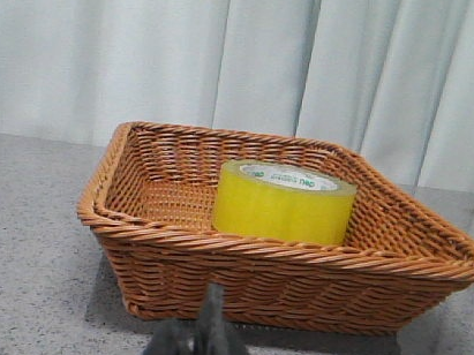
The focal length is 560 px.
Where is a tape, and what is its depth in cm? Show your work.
Location: (264, 199)
Edge pixels: (216, 193), (351, 211)
Apparent size = √((351 − 216)² + (211 − 193)²) = 136 px
Physical size ≈ 10.6 cm
Depth = focal length × physical size / apparent size = 560 × 10.6 / 136 = 43.6 cm
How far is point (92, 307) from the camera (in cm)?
34.4
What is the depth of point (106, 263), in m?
0.41
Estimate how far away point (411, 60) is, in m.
0.76
